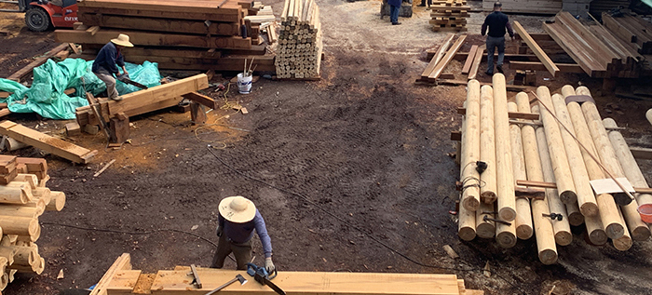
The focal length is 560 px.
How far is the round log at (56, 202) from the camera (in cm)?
812.5
